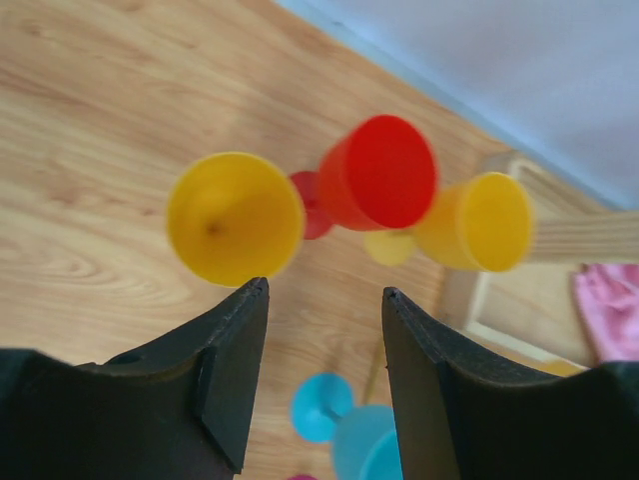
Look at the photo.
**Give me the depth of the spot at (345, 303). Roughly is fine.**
Approximately 17 in.

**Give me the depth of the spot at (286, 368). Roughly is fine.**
Approximately 16 in.

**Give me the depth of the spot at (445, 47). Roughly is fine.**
Approximately 18 in.

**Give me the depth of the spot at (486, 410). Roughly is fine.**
Approximately 2 in.

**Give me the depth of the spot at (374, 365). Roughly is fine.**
Approximately 18 in.

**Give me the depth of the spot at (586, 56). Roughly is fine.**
Approximately 16 in.

